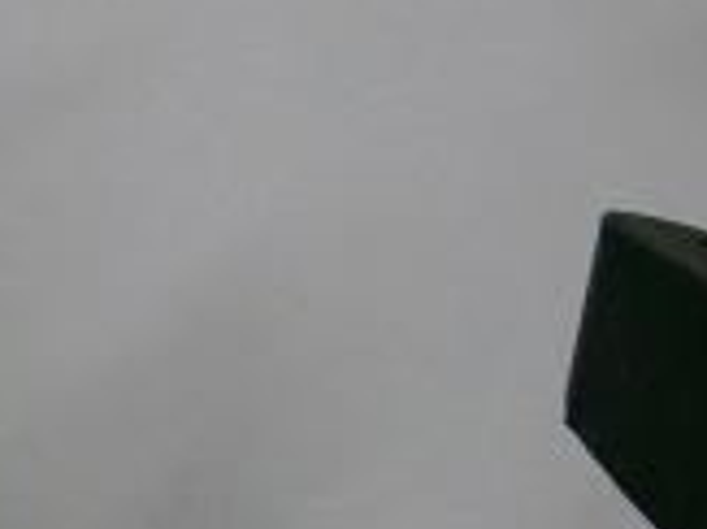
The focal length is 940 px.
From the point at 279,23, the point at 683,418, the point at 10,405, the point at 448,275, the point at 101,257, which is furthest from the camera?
the point at 279,23

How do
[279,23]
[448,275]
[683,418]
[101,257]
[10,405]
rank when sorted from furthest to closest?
1. [279,23]
2. [448,275]
3. [101,257]
4. [10,405]
5. [683,418]

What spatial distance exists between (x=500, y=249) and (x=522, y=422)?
0.04 m

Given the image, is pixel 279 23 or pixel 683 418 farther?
pixel 279 23

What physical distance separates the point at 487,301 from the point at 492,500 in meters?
0.04

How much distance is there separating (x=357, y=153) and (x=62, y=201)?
6.7 centimetres

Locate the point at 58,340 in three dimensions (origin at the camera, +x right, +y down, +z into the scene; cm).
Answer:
(-5.6, 1.4, 17.3)

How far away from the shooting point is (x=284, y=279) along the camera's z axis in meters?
0.20

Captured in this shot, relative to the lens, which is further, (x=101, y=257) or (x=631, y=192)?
(x=631, y=192)

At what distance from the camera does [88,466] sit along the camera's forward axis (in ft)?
0.53

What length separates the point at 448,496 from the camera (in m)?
0.18

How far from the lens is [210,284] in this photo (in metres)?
0.19

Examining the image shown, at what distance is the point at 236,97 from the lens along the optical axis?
0.22m

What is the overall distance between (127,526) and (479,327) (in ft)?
0.28

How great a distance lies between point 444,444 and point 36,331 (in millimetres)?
81

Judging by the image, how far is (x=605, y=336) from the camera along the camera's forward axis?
0.362 feet

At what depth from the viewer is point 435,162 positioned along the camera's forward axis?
0.730 ft

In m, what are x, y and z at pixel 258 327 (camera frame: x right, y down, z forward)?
(-0.019, 0.013, 0.187)

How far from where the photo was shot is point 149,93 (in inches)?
8.30

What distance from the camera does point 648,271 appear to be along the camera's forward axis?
103mm

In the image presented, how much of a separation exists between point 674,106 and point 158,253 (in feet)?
0.45

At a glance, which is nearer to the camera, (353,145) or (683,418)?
(683,418)

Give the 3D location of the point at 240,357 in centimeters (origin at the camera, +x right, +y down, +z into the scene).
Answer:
(-2.2, 1.8, 18.2)
